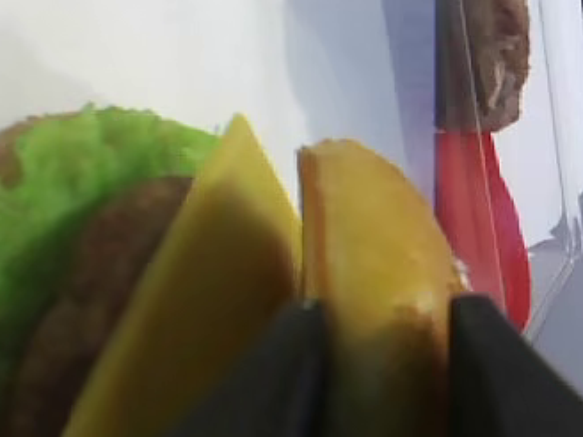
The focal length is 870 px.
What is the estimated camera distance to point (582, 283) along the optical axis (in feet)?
6.220

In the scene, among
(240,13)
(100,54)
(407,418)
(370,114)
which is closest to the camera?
(407,418)

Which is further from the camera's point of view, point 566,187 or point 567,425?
point 566,187

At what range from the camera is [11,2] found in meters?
0.184

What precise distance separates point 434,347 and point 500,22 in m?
0.185

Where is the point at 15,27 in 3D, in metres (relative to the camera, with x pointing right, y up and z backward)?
(-0.056, 0.039, -0.184)

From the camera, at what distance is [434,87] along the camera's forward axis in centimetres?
29.6

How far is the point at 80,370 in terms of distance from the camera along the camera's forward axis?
129 millimetres

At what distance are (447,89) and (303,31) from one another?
5.3 cm

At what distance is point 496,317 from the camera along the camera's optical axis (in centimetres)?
11.0

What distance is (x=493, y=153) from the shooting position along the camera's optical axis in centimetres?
34.1

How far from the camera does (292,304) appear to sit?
4.71 inches

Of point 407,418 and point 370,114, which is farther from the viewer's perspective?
point 370,114

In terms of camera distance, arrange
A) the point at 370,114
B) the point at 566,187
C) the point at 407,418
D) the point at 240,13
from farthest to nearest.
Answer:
1. the point at 566,187
2. the point at 370,114
3. the point at 240,13
4. the point at 407,418

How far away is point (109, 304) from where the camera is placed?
132 mm

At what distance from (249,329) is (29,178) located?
4.5 centimetres

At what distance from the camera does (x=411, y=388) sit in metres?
0.106

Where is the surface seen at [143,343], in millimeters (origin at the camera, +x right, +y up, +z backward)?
(-20, -17, -122)

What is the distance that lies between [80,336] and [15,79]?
73mm

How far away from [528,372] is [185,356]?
51mm

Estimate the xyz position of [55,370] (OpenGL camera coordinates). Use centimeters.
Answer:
(-3.3, -2.2, -13.0)

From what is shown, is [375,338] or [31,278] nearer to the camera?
[375,338]

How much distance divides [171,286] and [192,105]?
0.116 metres
